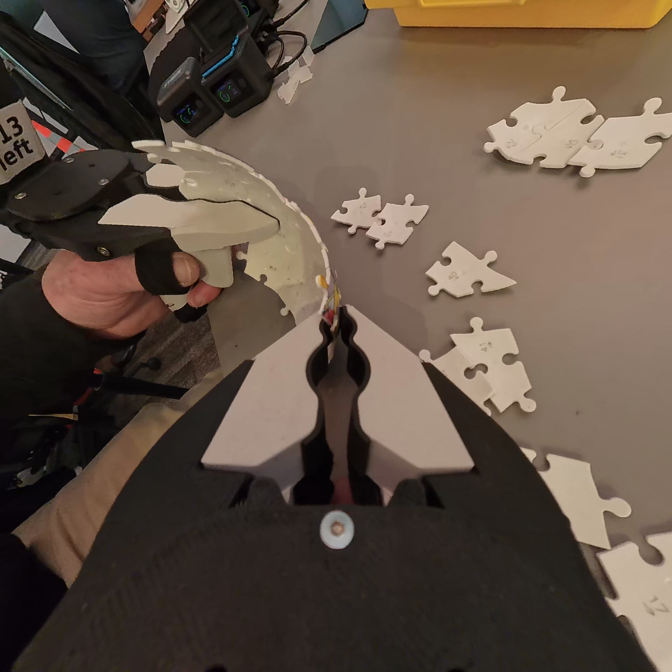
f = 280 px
what is distance of the spot at column 244, row 477 to the camera
6.2 cm
Find the depth of the spot at column 534, row 269.
13.4 cm
At what distance from the camera does the spot at column 428, row 8 appear?
19.1 cm
How far away from the viewer does the spot at column 63, row 554 sit?
23.6 cm
Compute the norm of the vector from the spot at column 534, row 269 to the spot at column 125, row 200.
23.6 cm
For the spot at column 536, row 329 and the spot at column 440, row 78, whose distance to the camera is larger?
the spot at column 440, row 78
What's the camera depth reading for the spot at column 125, row 200?
17.6 cm
